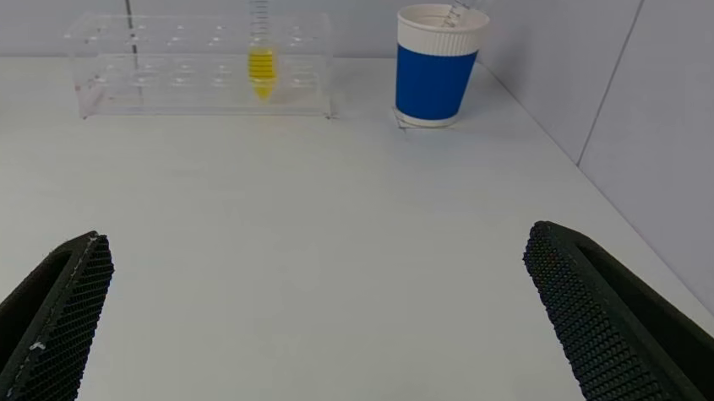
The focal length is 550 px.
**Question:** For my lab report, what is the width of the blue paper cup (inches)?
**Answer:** Close to 2.5 in.

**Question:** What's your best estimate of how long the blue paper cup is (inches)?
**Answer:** Around 4.3 in long.

